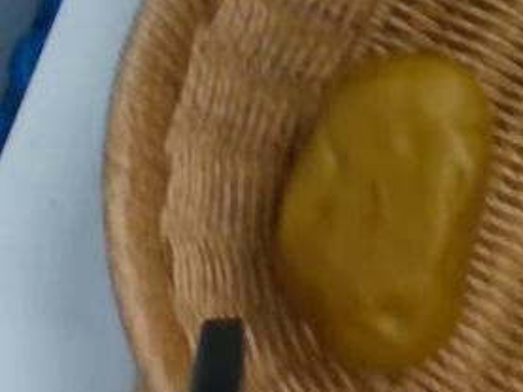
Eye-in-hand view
Teleop here, how wide is the yellow potato-like vegetable at (386, 212) so I can set the jaws? Answer in centimeters. -> About 6cm, judging by the image.
depth of the yellow potato-like vegetable at (386, 212)
Answer in centimeters. -> 32cm, roughly.
Give an estimate of the overall length of the yellow potato-like vegetable at (386, 212). Answer in centimeters. -> Maybe 9cm.
